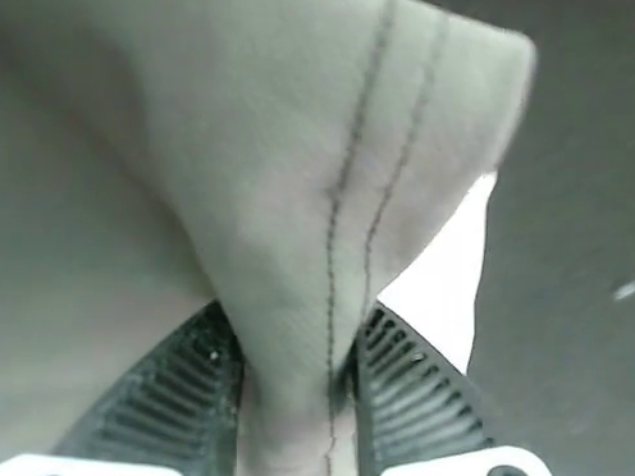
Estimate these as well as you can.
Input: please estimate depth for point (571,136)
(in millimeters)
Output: 253 mm
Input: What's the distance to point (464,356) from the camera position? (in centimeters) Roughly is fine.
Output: 25 cm
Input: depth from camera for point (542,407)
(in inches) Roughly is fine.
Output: 10 in
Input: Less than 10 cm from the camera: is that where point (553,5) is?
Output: nope
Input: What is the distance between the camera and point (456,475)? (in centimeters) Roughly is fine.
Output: 9 cm
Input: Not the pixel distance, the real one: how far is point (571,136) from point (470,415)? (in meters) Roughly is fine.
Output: 0.18 m
